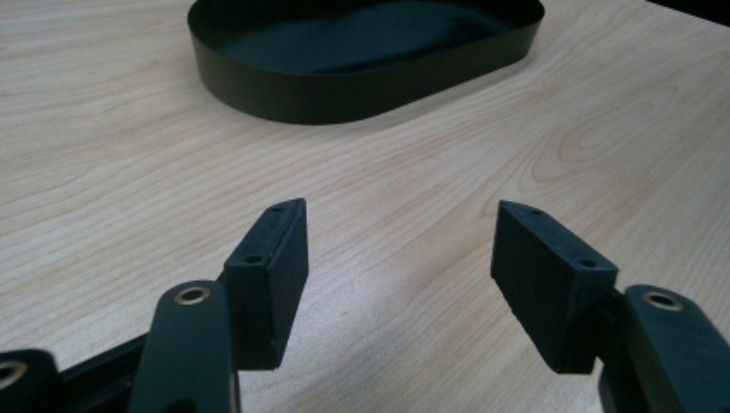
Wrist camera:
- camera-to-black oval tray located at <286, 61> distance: 26.4 centimetres
